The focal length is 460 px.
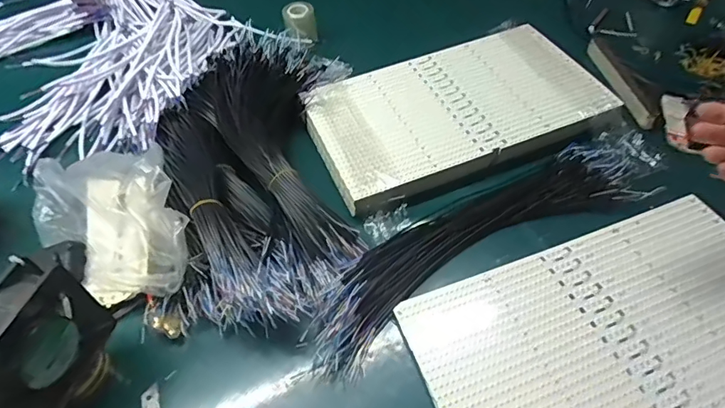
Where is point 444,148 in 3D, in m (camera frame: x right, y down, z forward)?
(0.109, -0.074, 0.614)

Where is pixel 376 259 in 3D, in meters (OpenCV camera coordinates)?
(0.016, 0.064, 0.529)

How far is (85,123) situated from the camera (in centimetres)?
70.8

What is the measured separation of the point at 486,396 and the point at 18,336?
42.0 centimetres

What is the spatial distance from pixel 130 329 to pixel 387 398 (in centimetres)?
29.4

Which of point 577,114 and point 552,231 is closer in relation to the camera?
point 552,231

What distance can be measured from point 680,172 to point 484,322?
353mm

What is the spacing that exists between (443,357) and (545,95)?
40.0cm

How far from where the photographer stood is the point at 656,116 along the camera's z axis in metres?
0.66

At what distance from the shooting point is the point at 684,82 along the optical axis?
70.3 centimetres

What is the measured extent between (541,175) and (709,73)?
0.35 metres

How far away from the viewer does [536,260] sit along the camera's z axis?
536mm

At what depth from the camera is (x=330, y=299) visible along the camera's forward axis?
1.632ft

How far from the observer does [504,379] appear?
17.96 inches

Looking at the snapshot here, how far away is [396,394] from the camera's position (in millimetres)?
463

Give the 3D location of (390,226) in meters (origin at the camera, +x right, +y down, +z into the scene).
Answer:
(0.036, 0.028, 0.586)

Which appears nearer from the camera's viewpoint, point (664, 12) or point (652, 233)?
point (652, 233)

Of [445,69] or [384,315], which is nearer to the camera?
[384,315]

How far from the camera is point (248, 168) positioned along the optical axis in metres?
0.58

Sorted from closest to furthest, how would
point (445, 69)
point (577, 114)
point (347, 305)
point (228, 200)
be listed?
point (347, 305), point (228, 200), point (577, 114), point (445, 69)

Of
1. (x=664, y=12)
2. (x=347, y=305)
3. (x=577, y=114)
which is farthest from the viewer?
(x=664, y=12)

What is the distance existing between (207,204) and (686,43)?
769mm

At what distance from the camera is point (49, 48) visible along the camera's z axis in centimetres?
82.9
